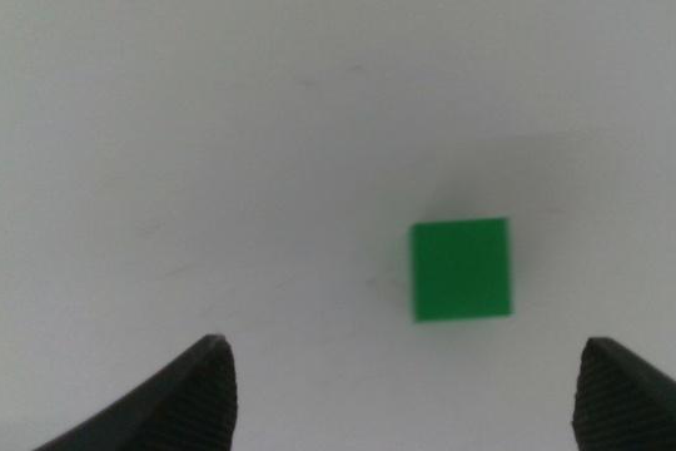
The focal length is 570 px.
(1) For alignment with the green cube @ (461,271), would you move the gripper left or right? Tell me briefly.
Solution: Right, that's it.
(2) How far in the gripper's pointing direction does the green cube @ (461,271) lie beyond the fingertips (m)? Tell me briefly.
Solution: Roughly 0.187 m.
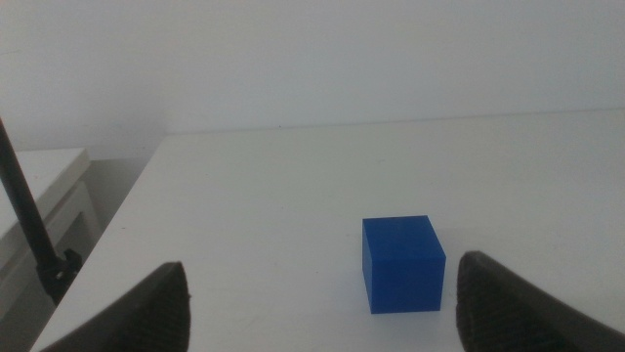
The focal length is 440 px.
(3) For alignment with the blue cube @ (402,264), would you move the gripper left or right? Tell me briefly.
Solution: Right, that's it.
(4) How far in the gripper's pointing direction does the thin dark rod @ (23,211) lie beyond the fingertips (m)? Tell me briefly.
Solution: Roughly 0.262 m.
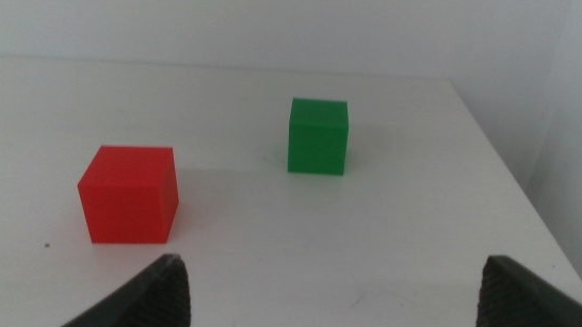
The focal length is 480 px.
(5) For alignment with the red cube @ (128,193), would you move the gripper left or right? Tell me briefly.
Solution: Left, that's it.
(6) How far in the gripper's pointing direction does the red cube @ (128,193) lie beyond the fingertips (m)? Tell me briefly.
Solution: Roughly 0.192 m.
